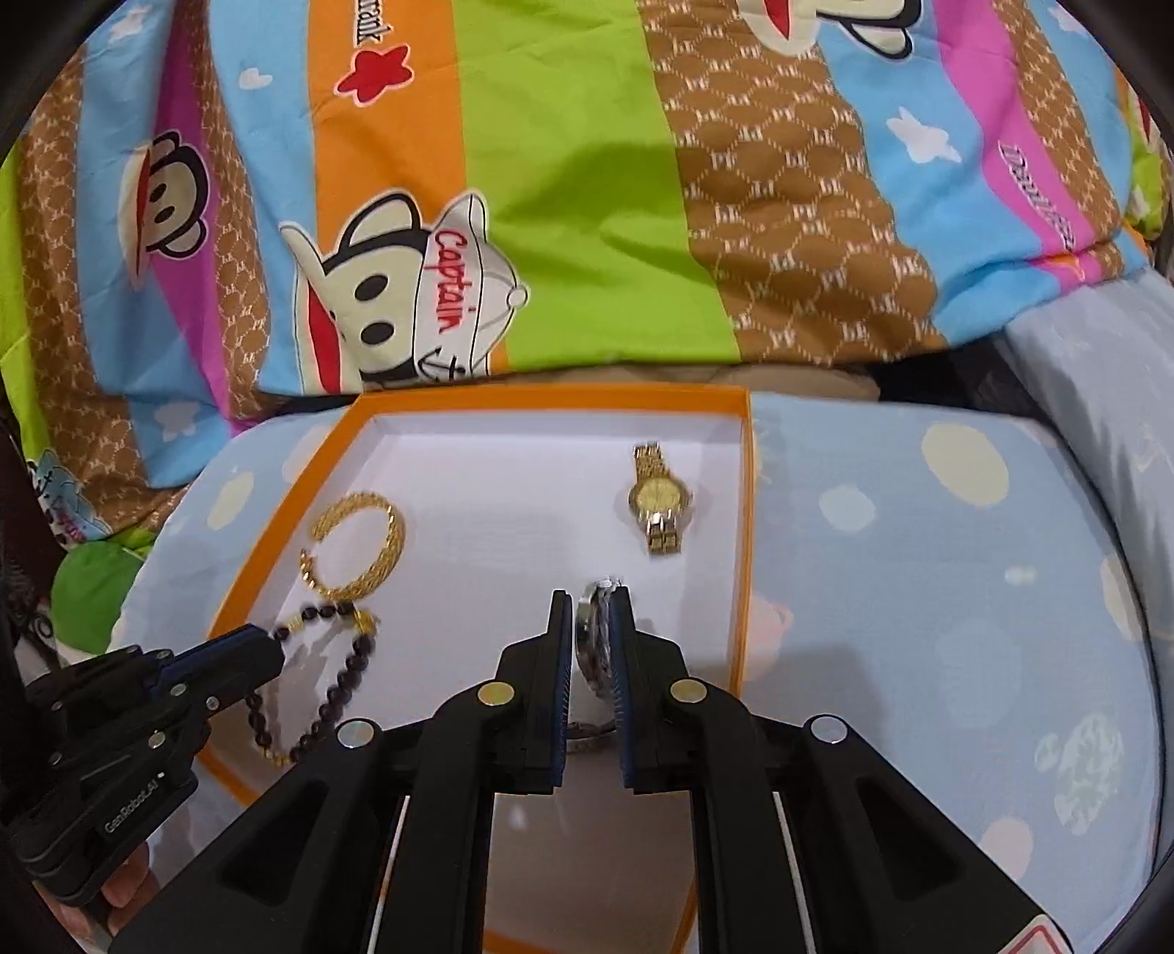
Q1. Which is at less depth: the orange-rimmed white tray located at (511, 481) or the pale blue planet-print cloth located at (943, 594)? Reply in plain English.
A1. The pale blue planet-print cloth, I think.

